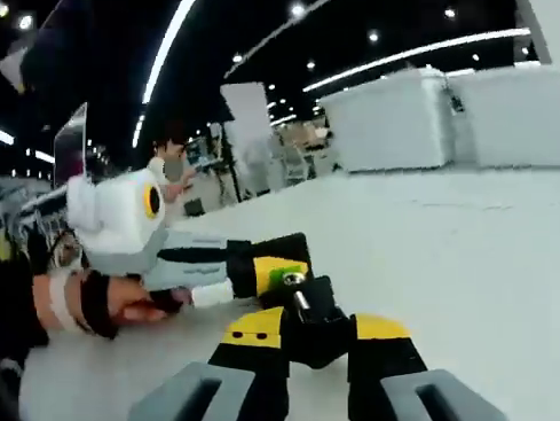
the camera and pixel <513, 258> more than 0.099 meters apart?
Yes.

Which is the more faraway one, pixel <511, 132> or pixel <505, 303>?
Pixel <511, 132>.

Need depth of pixel <243, 332> from the camera. I need it in m.
Approx. 0.088 meters.

How far off is pixel <243, 274> from whoever took this picture in m?
Approx. 0.176 meters.

Would pixel <316, 153> be farther from the viewpoint than pixel <428, 153>?
Yes.

I'm wondering how far pixel <428, 153> is from pixel <316, 153>. I need it in m.
Approx. 2.768 meters.

